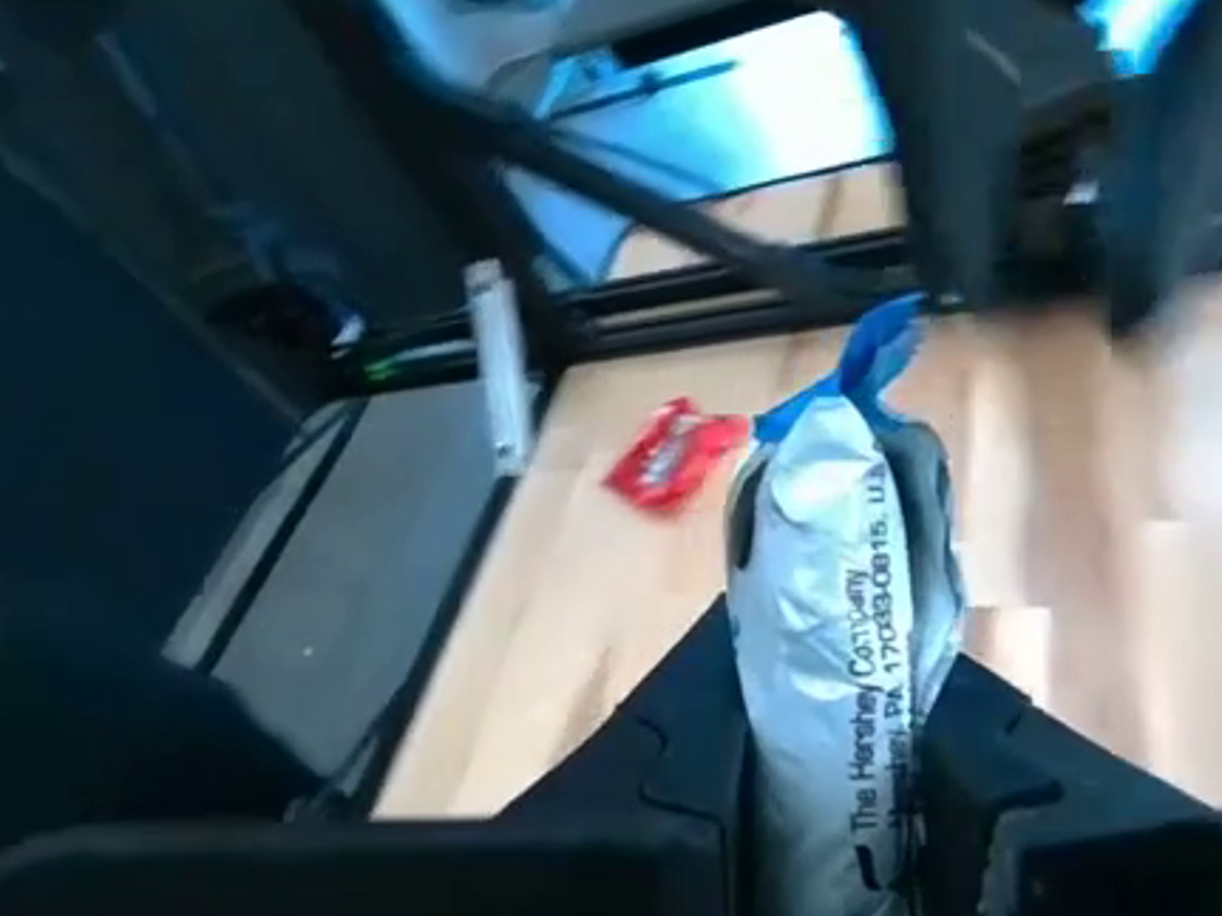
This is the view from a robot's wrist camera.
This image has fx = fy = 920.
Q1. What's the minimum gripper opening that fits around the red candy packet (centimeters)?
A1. 7.5 cm

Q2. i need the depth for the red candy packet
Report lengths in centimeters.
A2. 60.6 cm

